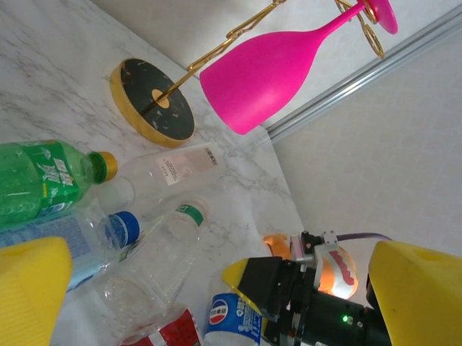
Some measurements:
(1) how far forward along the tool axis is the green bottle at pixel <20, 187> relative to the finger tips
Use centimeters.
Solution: 9.5 centimeters.
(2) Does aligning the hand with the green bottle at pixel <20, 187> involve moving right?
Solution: No.
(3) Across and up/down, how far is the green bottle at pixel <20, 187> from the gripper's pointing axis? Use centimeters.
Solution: 13.6 centimeters left, 4.0 centimeters down.
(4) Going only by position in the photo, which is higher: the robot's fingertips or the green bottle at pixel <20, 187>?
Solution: The green bottle at pixel <20, 187>.
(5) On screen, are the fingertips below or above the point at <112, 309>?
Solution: Above.
